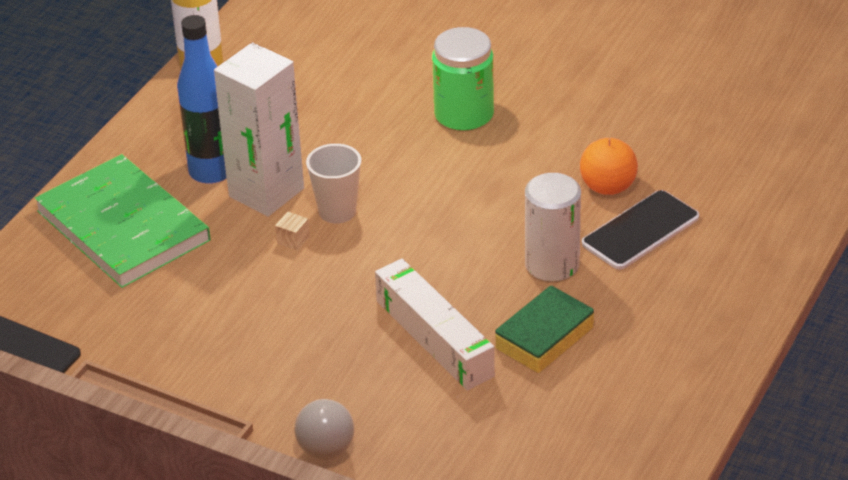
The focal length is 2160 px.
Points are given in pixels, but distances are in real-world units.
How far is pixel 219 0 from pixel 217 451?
3017 mm

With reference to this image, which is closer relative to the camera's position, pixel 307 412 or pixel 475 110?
pixel 307 412

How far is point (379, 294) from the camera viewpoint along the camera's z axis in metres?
2.575

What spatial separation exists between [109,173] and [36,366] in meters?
0.996

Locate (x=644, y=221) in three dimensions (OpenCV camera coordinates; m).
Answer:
(0.273, -0.023, 2.674)

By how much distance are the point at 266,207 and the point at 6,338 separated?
369 millimetres

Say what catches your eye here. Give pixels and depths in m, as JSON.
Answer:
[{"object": "box", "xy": [260, 128], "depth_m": 2.625}, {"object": "block", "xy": [292, 231], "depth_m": 2.648}]

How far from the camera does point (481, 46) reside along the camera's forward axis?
2.777m

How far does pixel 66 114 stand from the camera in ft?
14.251

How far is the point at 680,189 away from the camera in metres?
2.731

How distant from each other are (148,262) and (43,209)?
0.180 m

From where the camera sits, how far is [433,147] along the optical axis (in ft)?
9.223

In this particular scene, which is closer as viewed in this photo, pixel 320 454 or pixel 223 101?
pixel 320 454

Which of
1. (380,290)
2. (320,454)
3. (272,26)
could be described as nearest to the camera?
(320,454)

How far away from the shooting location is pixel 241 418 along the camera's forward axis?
245.1 centimetres

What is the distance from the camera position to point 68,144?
4.270 metres

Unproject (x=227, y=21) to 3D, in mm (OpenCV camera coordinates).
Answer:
(-276, -307, 3040)

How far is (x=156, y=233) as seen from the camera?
2664 millimetres
